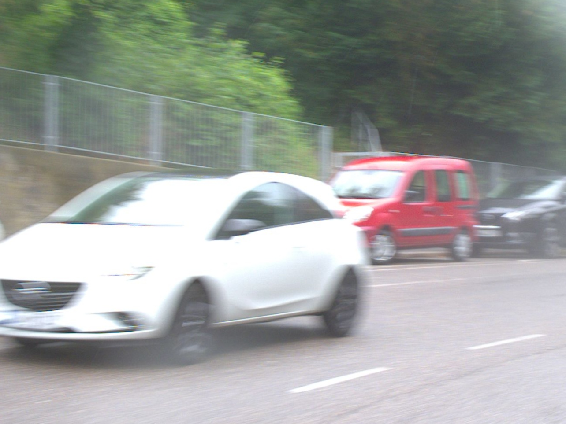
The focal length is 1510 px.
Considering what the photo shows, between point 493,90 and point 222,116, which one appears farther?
point 493,90

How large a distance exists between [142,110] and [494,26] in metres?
9.95

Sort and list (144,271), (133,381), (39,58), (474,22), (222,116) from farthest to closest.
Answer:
1. (474,22)
2. (222,116)
3. (39,58)
4. (144,271)
5. (133,381)

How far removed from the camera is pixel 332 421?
894 centimetres

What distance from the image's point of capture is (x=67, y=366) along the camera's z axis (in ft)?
35.8

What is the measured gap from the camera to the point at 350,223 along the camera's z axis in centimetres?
1334

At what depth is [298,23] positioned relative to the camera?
117 ft

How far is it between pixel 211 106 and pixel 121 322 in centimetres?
1620

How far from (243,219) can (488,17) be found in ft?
73.7

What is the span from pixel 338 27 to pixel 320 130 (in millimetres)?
2466

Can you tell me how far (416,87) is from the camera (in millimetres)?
38202

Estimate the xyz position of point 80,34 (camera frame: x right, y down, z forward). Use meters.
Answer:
(-3.40, -2.96, 25.39)

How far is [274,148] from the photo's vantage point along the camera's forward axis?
2870 centimetres

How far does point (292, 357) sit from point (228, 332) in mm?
533

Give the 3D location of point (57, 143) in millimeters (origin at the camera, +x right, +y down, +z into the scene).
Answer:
(-3670, -1112, 24592)

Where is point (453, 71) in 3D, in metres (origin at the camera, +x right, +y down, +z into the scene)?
(3.99, -3.26, 35.26)

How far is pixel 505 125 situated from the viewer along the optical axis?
3704 centimetres

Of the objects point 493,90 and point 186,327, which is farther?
point 493,90

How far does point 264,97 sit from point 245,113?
6.22 ft

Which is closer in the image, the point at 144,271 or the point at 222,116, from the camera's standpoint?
the point at 144,271

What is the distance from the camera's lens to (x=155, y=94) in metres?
27.6

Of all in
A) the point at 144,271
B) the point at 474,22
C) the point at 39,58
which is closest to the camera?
the point at 144,271

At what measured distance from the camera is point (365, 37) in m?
34.2
